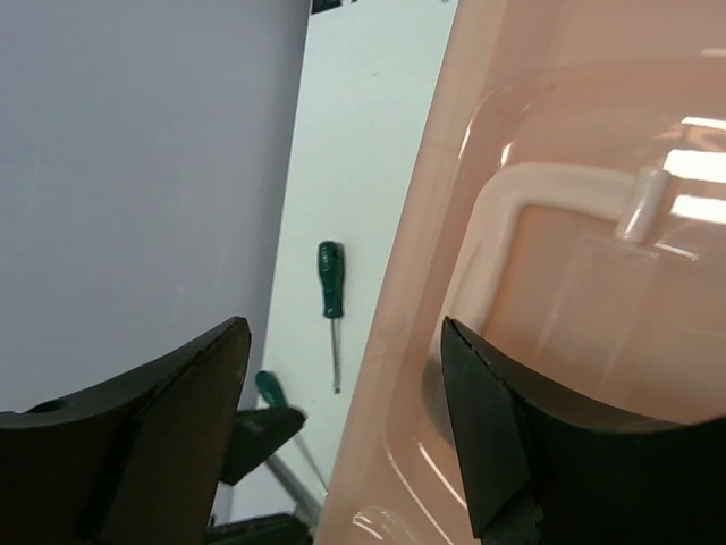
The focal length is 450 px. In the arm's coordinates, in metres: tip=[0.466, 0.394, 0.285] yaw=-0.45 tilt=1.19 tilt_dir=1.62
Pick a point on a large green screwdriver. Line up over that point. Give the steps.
Large green screwdriver: at (331, 263)
Where the gripper would land: (633, 321)
Error right in the image ≈ -0.334 m
Error up in the image ≈ 0.064 m
Image right, in the arm's axes = (cos(yaw), sin(yaw)) = (cos(-0.45), sin(-0.45)) = (0.900, -0.435)
Image up, in the arm's axes = (-sin(yaw), cos(yaw)) = (0.435, 0.900)
Move = error right · image right + error up · image up = -0.334 · (0.900, -0.435) + 0.064 · (0.435, 0.900) = (-0.273, 0.203) m
New position = tip + move = (0.466, 0.394) + (-0.273, 0.203) = (0.193, 0.597) m
Distance to move = √((-0.273)² + 0.203²) = 0.340 m
Lined up to begin with (within 0.02 m)? 0.340 ≥ 0.02, so no
